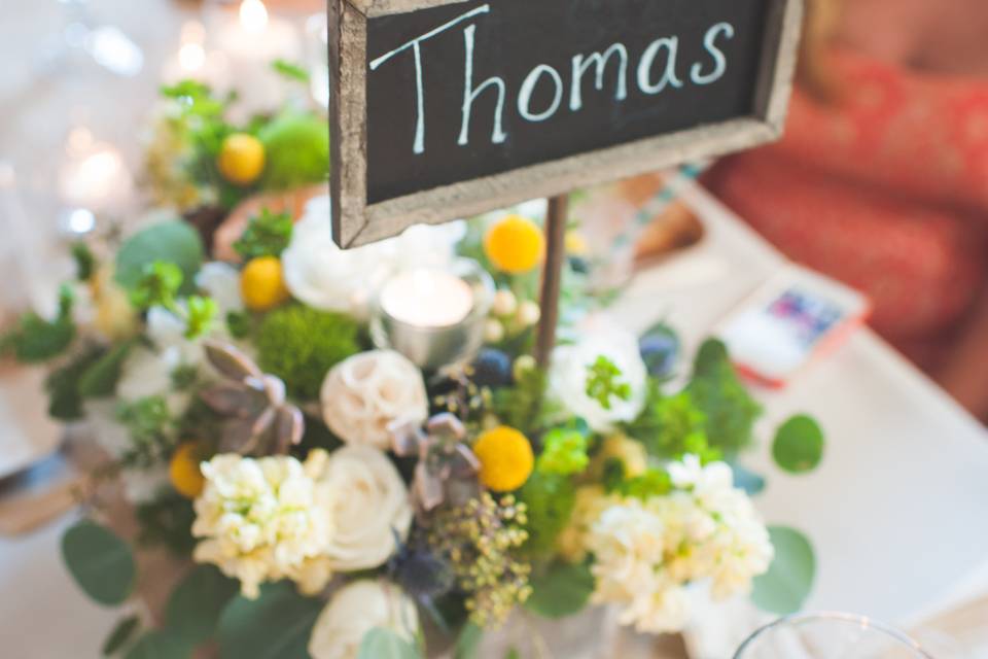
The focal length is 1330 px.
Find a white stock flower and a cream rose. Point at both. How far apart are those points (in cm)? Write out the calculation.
White stock flower: pixel (678, 547), depth ≈ 70.7 cm
Cream rose: pixel (359, 264), depth ≈ 77.4 cm
Gap across the image ≈ 23.4 cm
Depth gap = 77.4 − 70.7 = 6.7 cm
Straight-line distance = √(gap across the image² + depth gap²) = √(23.4² + 6.7²) = 24.3 cm
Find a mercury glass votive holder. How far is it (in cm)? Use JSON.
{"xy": [440, 336], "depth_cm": 74.8}
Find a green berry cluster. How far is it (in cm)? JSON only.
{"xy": [486, 555], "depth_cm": 69.3}
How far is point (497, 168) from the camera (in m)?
0.650
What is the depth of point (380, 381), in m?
0.707
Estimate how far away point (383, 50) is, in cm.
58.7
